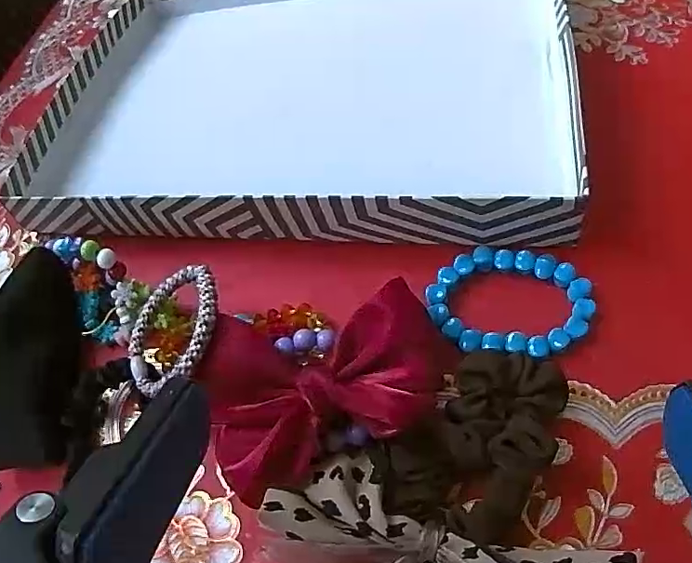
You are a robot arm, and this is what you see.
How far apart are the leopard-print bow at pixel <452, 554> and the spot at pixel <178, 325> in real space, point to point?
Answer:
16 centimetres
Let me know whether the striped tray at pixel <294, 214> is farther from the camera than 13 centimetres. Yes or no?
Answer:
yes
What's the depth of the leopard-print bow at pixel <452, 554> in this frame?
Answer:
18 centimetres
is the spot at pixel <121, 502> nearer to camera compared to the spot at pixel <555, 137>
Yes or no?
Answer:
yes
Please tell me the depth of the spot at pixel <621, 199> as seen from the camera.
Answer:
25 centimetres
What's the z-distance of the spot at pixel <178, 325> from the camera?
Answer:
26 centimetres
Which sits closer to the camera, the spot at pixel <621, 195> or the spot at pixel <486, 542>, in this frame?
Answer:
the spot at pixel <486, 542>
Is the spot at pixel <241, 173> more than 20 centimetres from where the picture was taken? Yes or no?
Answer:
yes
